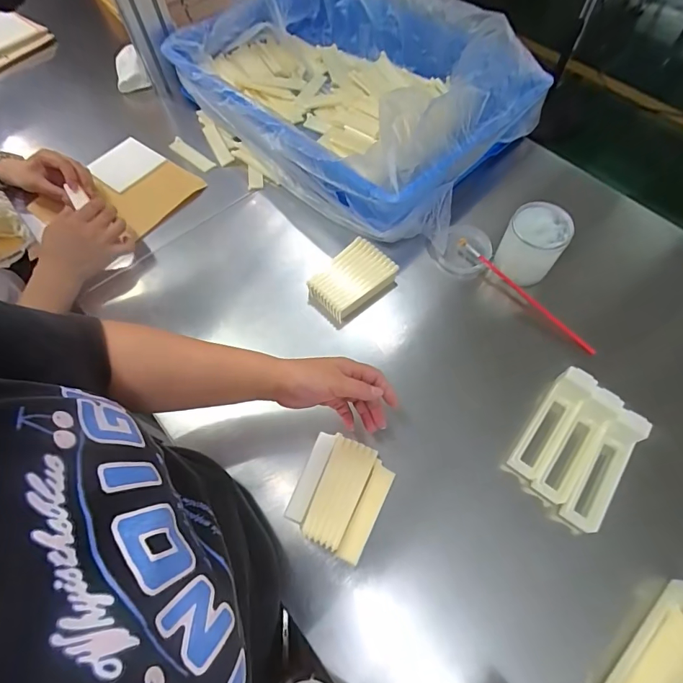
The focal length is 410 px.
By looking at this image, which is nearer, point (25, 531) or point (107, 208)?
point (25, 531)

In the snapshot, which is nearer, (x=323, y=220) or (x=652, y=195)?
(x=323, y=220)

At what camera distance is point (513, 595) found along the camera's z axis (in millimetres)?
891

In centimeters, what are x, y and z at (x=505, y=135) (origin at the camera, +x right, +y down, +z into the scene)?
(28.1, -35.4, 70.6)

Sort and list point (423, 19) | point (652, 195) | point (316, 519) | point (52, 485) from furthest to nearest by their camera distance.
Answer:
point (652, 195), point (423, 19), point (316, 519), point (52, 485)

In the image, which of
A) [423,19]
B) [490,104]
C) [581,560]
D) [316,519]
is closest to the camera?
[316,519]

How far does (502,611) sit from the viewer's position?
0.886m

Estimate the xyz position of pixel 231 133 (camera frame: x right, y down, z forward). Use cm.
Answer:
(-20.9, -39.6, 78.4)

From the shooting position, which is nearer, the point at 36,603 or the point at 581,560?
the point at 36,603

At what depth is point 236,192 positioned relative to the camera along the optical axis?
0.747 meters

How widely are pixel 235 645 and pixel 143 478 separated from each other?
0.113 m

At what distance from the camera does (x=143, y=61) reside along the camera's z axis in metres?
0.879

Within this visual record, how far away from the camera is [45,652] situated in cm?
17.7

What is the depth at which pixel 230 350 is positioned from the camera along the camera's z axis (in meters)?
0.409

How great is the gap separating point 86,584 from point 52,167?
72.3cm

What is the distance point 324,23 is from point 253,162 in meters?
0.419

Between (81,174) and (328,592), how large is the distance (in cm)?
97.4

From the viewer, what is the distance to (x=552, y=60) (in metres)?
2.037

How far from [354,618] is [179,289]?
31.45 inches

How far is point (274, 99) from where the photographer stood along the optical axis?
33.06 inches

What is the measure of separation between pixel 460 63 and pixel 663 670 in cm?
88.5

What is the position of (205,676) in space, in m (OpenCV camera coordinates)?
(-0.071, 0.175, 0.215)

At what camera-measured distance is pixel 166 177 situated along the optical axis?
2.488 ft
